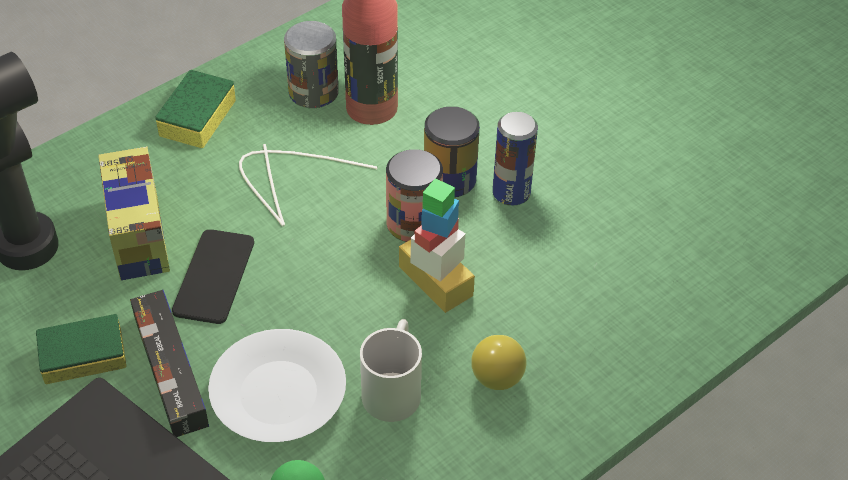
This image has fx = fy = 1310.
Q: Looking at this photo, what's the depth of the point at (659, 68)? (Unit: metres)
A: 1.98 metres
Q: Camera distance of the can seen at (454, 145)? (Unit: metres)
A: 1.72 metres
Q: does the point at (409, 17) sit closer to the lens than the ball seen at (498, 362) does
A: no
Q: Give an estimate of the distance between the ball seen at (498, 362) and the can seen at (454, 145). (Unit: metres)
A: 0.32 metres
Q: Looking at this photo, what's the depth of the point at (174, 442)? (Unit: metres)
A: 1.52 metres
Q: From where this photo was taken, how far away is the point at (428, 95)? (Unit: metres)
A: 1.94 metres
